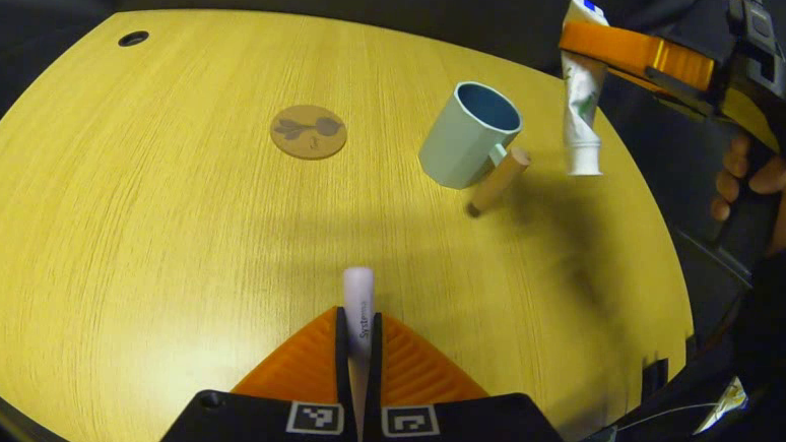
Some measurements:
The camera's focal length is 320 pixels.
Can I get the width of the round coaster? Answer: ~8.4 centimetres
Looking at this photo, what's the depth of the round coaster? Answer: ~34.9 centimetres
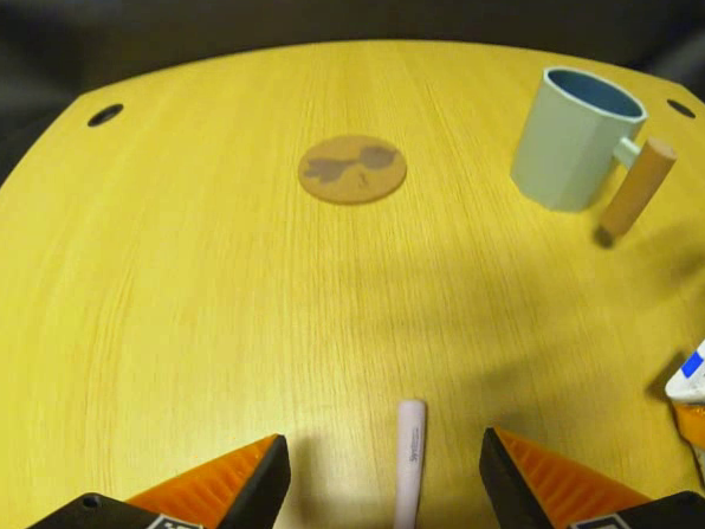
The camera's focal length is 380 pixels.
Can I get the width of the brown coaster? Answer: ~8.3 centimetres
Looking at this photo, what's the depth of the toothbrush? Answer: ~17.9 centimetres
